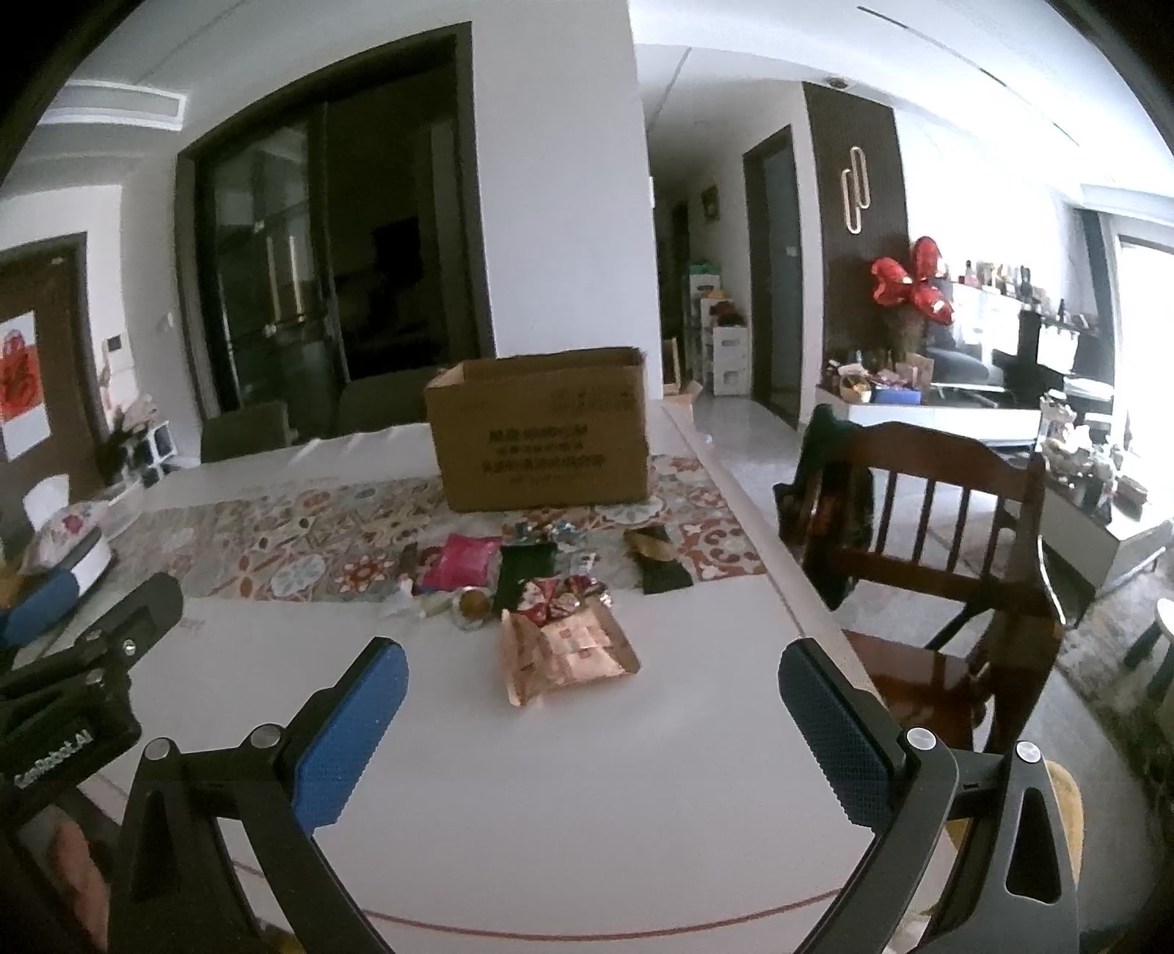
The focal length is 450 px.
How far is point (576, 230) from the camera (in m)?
1.368
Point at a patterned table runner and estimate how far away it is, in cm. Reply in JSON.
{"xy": [295, 544], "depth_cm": 47.3}
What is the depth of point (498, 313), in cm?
149.3
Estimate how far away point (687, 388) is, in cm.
217.7
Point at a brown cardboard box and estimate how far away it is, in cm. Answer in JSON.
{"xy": [532, 428], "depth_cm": 45.7}
